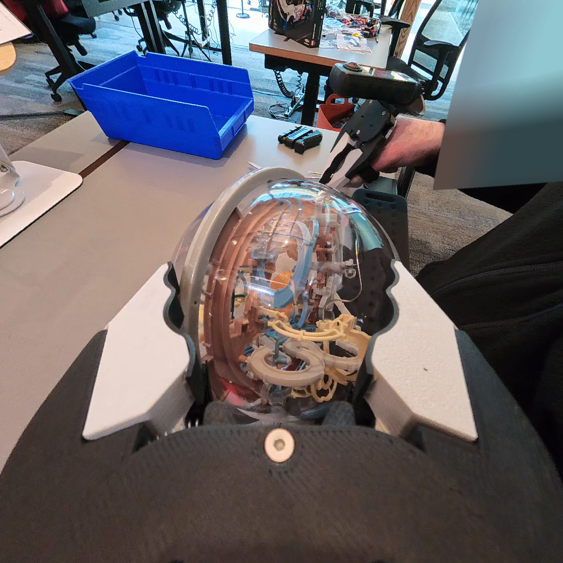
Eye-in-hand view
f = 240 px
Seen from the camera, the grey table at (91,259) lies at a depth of 35 centimetres.
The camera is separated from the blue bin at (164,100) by 42 centimetres.
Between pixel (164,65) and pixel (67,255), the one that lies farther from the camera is pixel (164,65).
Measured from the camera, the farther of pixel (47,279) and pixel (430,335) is pixel (47,279).
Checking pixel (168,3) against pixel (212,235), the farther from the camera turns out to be pixel (168,3).
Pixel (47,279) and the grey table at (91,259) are 6 centimetres apart.
